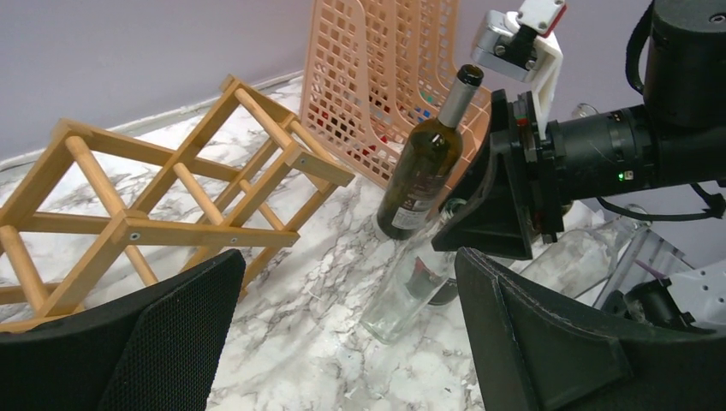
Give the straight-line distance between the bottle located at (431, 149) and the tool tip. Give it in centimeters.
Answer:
33.7cm
